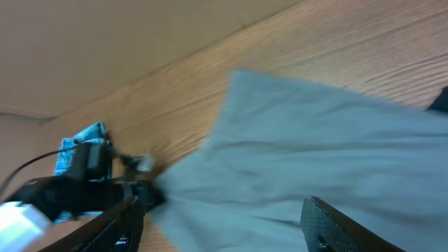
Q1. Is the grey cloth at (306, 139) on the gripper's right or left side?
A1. right

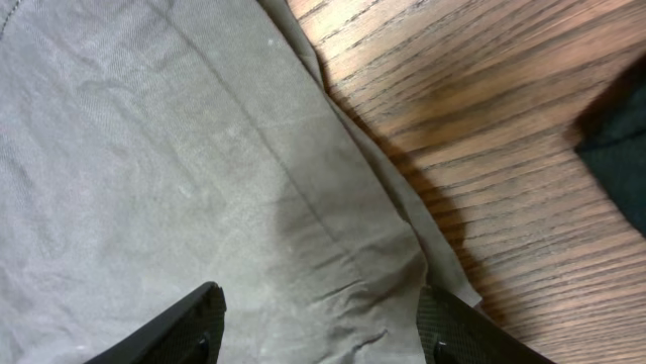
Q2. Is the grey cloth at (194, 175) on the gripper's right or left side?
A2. left

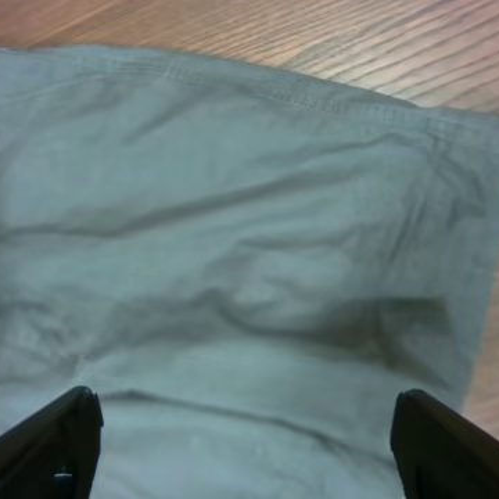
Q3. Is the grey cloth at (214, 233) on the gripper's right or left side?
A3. left

